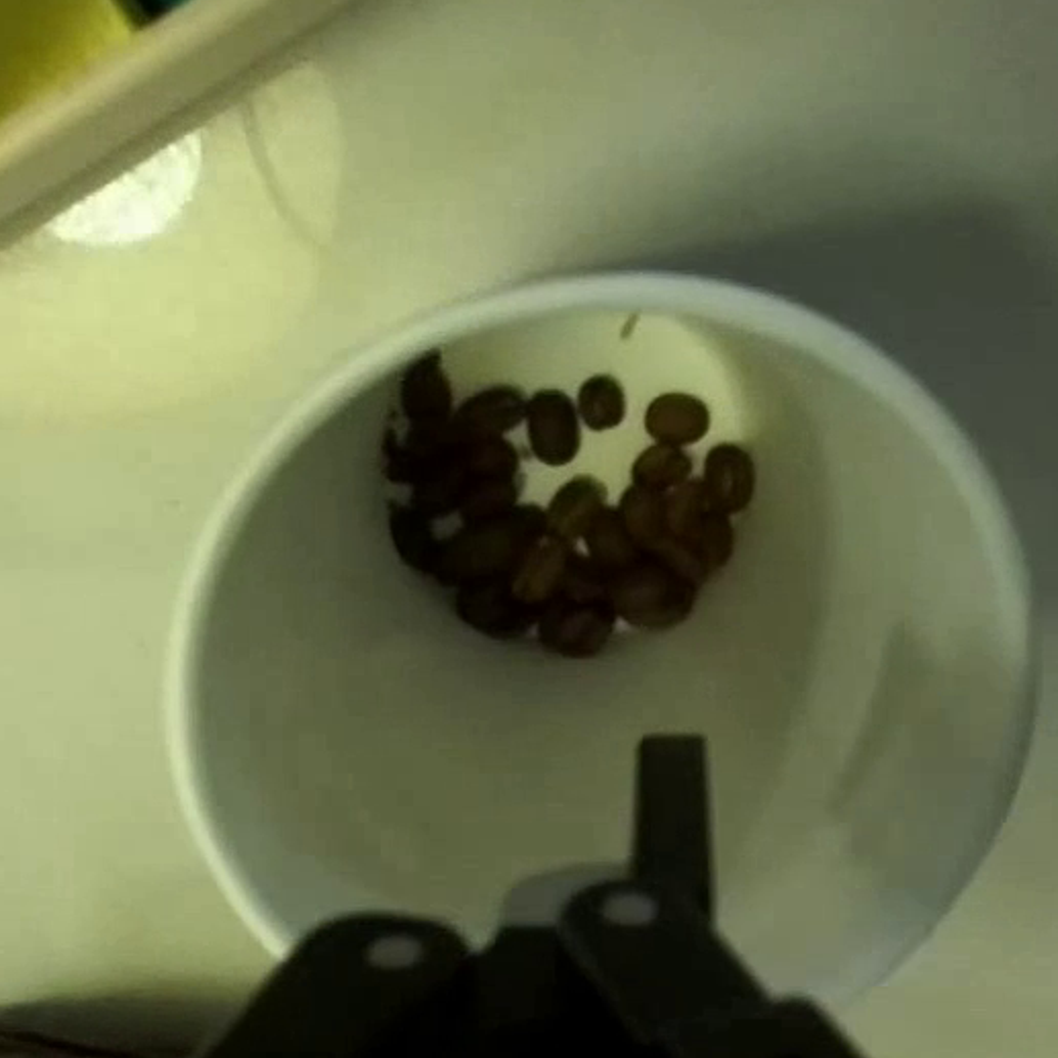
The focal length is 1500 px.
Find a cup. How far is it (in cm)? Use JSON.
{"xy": [293, 735], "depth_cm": 18.2}
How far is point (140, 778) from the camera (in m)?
0.272
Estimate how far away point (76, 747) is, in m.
0.268
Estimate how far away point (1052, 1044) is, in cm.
31.7
